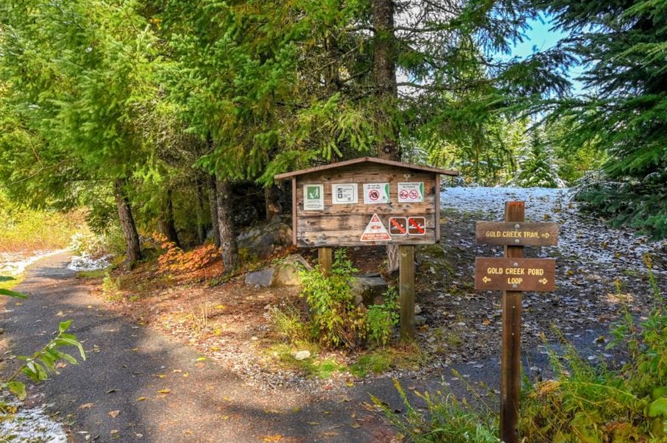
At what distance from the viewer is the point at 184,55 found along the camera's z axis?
23.5ft

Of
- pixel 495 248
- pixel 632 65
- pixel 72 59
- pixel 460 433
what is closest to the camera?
pixel 460 433

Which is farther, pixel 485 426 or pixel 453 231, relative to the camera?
pixel 453 231

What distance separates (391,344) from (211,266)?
23.1ft

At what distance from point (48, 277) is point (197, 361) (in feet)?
38.7

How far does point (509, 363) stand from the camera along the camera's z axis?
137 inches

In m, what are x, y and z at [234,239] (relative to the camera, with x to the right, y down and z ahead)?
(-2.49, 0.47, 11.20)

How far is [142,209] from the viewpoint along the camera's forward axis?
37.8 feet

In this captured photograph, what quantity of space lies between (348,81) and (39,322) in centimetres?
757

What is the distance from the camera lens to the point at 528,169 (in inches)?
727

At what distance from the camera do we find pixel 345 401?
5070 mm

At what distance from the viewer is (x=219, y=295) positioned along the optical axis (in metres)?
9.25

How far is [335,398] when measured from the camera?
5.14 meters

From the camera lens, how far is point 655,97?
5.98 metres

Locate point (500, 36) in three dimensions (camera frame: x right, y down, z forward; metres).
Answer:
(3.35, -3.68, 8.87)

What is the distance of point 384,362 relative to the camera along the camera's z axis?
5815 millimetres

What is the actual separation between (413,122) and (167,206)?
9381mm

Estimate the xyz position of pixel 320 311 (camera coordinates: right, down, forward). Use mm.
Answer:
(-183, 1286, 6233)

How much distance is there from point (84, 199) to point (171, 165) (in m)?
4.92

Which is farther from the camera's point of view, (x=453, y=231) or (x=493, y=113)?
(x=453, y=231)

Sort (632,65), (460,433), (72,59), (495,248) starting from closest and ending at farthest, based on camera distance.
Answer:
1. (460,433)
2. (632,65)
3. (72,59)
4. (495,248)

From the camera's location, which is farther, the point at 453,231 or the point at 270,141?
the point at 453,231

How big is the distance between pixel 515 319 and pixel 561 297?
5000 millimetres
